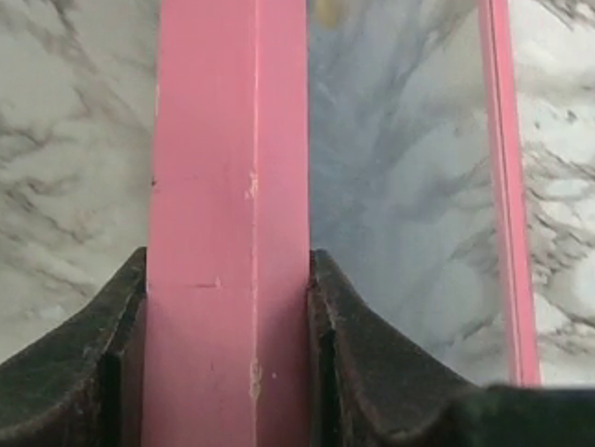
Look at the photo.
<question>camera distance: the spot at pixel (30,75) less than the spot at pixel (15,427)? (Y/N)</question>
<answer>N</answer>
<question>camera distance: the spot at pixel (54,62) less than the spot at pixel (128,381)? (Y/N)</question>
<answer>N</answer>
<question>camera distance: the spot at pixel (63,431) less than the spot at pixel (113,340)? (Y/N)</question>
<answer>Y</answer>
